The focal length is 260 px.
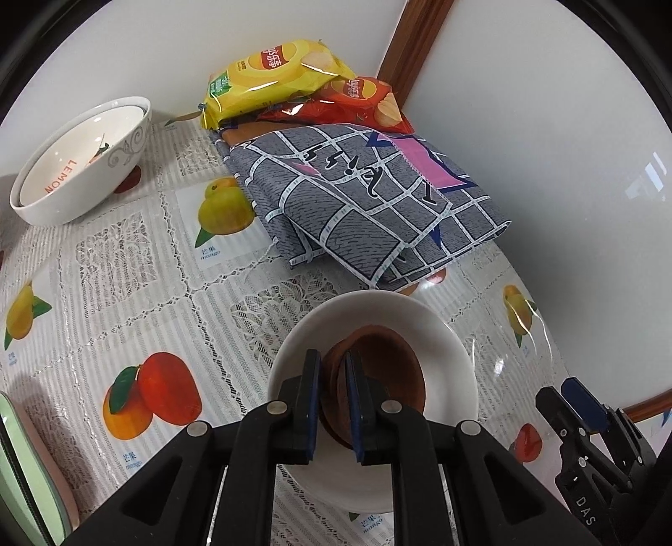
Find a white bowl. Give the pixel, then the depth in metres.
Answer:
(449, 348), 0.145 metres

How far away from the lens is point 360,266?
0.488 feet

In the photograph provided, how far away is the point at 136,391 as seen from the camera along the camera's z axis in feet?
0.42

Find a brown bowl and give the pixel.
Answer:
[387,378]

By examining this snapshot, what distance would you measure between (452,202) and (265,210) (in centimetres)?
20.0

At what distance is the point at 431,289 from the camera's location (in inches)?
9.02

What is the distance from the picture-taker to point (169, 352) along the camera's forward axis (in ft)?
0.49

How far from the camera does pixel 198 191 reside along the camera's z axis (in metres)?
0.21

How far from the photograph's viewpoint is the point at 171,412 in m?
0.13

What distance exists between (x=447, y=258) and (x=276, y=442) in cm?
22.3

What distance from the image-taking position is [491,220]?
24.2 centimetres

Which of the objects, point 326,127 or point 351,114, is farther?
point 351,114

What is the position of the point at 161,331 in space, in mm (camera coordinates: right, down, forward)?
(-120, 27, 153)

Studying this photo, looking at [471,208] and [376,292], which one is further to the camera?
[471,208]

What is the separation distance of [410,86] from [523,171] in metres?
0.28

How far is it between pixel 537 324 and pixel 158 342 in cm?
40.3

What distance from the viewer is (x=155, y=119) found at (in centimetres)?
24.4

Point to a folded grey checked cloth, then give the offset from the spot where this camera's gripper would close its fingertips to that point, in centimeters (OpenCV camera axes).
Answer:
[370, 201], offset (3.3, -11.3, 8.3)

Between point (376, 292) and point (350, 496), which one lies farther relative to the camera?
point (376, 292)

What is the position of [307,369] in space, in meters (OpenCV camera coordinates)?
(-0.010, 0.031, 0.100)
